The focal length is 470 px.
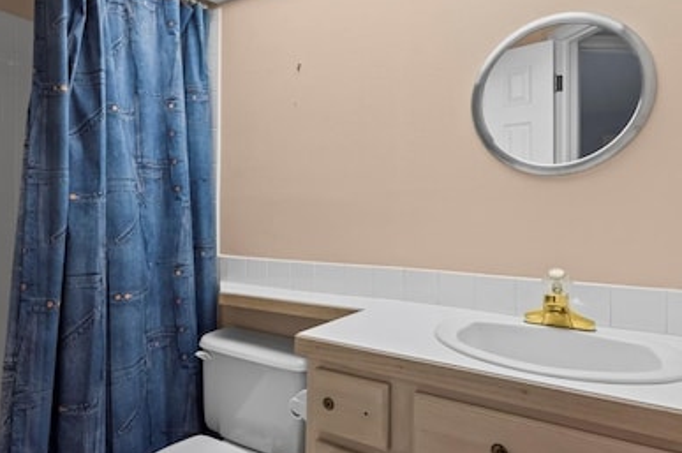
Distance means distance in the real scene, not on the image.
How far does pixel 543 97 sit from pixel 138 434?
1710 millimetres

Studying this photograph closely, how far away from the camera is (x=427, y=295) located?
154 cm

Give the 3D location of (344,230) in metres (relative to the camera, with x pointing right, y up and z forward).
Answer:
(0.01, -0.01, 1.70)

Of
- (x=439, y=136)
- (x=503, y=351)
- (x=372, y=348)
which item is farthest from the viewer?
(x=439, y=136)

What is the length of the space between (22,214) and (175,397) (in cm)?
87

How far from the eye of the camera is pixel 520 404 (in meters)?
0.91

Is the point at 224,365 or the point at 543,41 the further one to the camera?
the point at 224,365

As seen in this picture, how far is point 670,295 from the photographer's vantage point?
4.09ft

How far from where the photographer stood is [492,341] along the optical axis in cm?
129

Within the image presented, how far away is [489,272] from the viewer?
1460 millimetres

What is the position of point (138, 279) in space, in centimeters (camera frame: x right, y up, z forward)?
(-71, -18, 157)

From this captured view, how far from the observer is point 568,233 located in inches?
53.6

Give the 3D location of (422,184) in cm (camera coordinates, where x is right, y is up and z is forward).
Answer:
(26, 14, 156)

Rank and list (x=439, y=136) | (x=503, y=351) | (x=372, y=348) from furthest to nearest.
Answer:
(x=439, y=136) > (x=503, y=351) > (x=372, y=348)

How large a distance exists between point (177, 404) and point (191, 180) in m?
0.86

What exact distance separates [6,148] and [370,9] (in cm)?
173

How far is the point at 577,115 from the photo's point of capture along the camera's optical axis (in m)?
1.35

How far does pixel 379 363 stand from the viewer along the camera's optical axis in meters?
1.06

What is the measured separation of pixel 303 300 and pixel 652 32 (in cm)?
124

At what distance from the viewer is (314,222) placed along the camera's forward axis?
5.79 feet

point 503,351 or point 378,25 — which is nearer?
point 503,351

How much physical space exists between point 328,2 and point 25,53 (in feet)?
4.90

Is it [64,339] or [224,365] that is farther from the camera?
[224,365]
